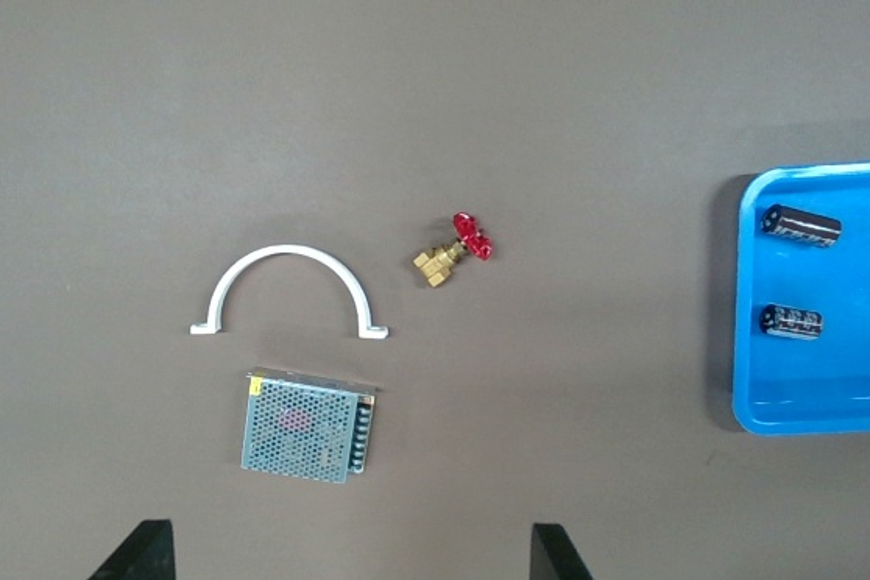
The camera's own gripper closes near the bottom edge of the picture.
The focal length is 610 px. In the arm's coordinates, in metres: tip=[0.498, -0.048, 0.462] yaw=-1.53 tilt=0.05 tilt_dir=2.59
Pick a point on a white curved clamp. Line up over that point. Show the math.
White curved clamp: pixel (365, 329)
Going straight down, the gripper lands at: (393, 328)
Offset right in the image ≈ -0.028 m
Offset up in the image ≈ 0.002 m
Image right, in the arm's axes = (cos(yaw), sin(yaw)) = (cos(-1.53), sin(-1.53)) = (0.041, -0.999)
Image up, in the arm's axes = (-sin(yaw), cos(yaw)) = (0.999, 0.041)
Move = offset right * image right + offset up * image up = -0.028 * (0.041, -0.999) + 0.002 * (0.999, 0.041) = (0.001, 0.028) m
Goal = tip + move = (0.498, -0.048) + (0.001, 0.028) = (0.499, -0.020) m
Length of the move = sqrt(0.001^2 + 0.028^2) = 0.028 m
Lined up already (within 0.02 m)? 0.028 >= 0.02, so no
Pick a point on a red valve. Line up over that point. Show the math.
Red valve: pixel (466, 226)
Going straight down, the gripper lands at: (393, 328)
Offset right in the image ≈ 0.072 m
Offset up in the image ≈ 0.101 m
Image right, in the arm's axes = (cos(yaw), sin(yaw)) = (cos(-1.53), sin(-1.53)) = (0.041, -0.999)
Image up, in the arm's axes = (-sin(yaw), cos(yaw)) = (0.999, 0.041)
Move = offset right * image right + offset up * image up = 0.072 * (0.041, -0.999) + 0.101 * (0.999, 0.041) = (0.104, -0.068) m
Goal = tip + move = (0.498, -0.048) + (0.104, -0.068) = (0.602, -0.116) m
Length of the move = sqrt(0.104^2 + (-0.068)^2) = 0.124 m
Lined up already (within 0.02 m)? 0.124 >= 0.02, so no
